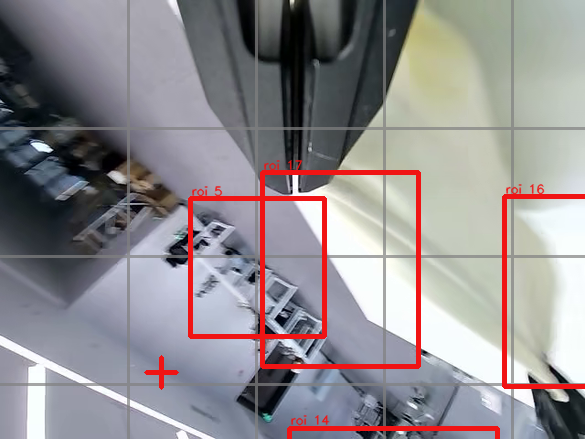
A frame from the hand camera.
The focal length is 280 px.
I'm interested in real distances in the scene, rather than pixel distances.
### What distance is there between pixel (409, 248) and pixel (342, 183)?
2.0 inches

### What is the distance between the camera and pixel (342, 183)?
4.5 inches

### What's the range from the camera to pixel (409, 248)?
5.3 inches

